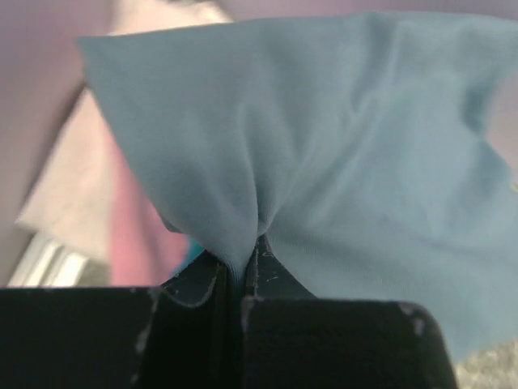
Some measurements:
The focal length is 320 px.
Operator: Relative to the gripper, how far over to the left or right is the cloth seen at (326, 135) (centimetres)?
Robot: That's 4.9 centimeters to the right.
Operator: What's the remaining forward stroke to the cloth seen at (326, 135) (centimetres)?
Robot: The cloth seen at (326, 135) is 7.9 centimeters ahead.
